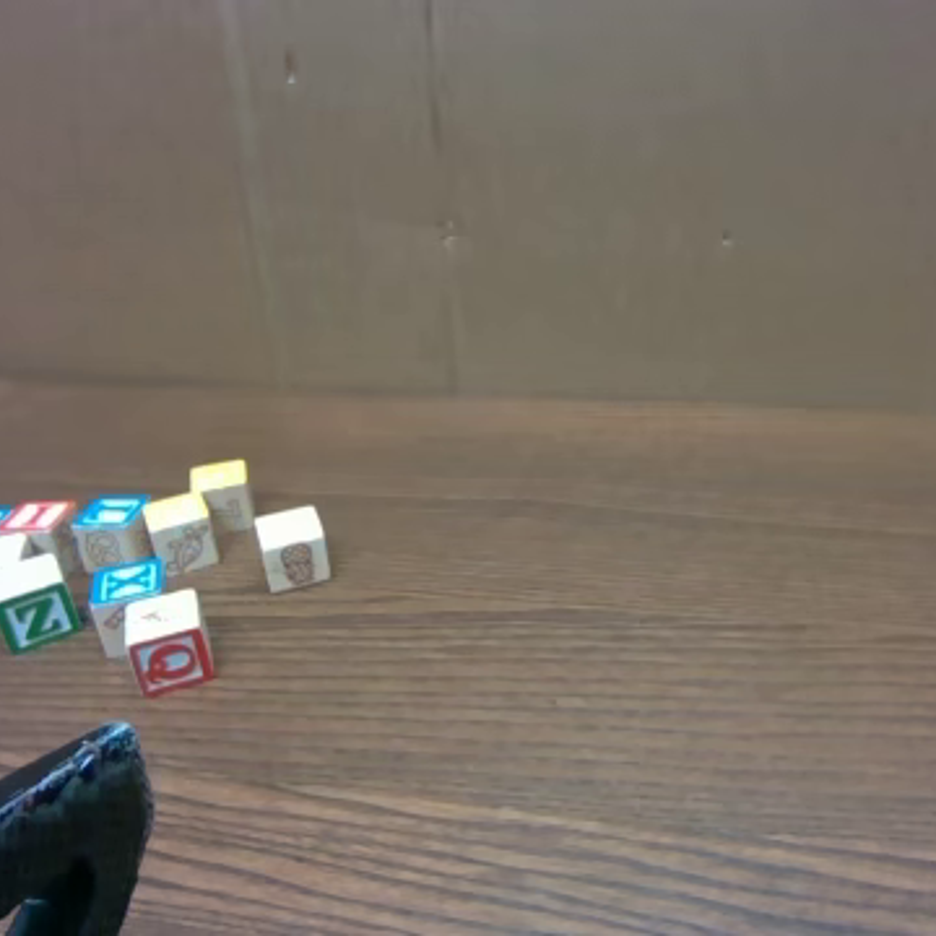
How far from the tips of my gripper is the green-lettered cube at 32,609? (in centimeters) No need to be exact.
Approx. 38 cm.
